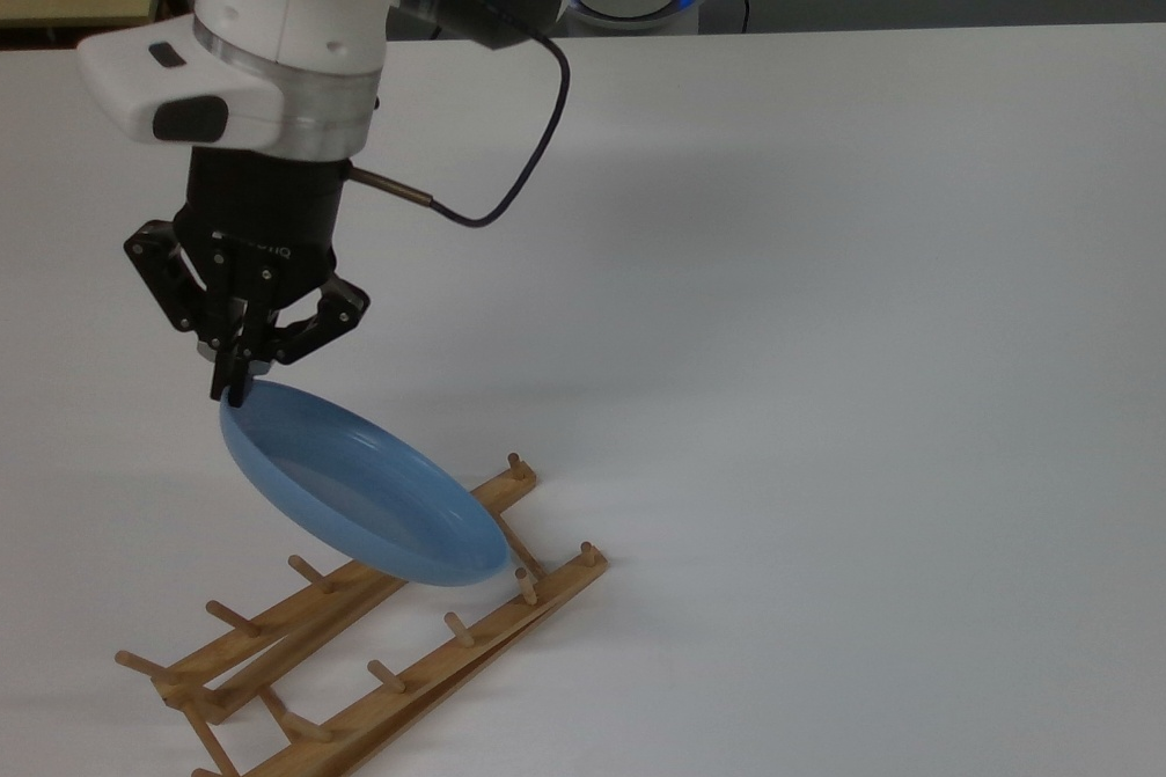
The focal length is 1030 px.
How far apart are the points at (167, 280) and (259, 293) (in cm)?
5.3
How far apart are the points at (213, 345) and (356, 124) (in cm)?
17.0
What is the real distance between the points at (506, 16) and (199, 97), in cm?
16.5
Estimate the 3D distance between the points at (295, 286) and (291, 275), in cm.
0.7
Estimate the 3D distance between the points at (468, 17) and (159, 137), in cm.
17.6
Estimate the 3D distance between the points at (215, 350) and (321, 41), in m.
0.210
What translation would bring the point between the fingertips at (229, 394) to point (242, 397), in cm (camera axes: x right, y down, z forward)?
1.1, 0.2, -0.7
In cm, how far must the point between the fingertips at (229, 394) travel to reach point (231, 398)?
1.3
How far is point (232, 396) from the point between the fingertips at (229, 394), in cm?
1.4
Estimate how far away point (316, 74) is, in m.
0.477
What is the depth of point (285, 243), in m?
0.533
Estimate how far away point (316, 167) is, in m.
0.527
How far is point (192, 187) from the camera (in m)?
0.520
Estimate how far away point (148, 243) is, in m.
0.557
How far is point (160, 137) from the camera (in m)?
0.459
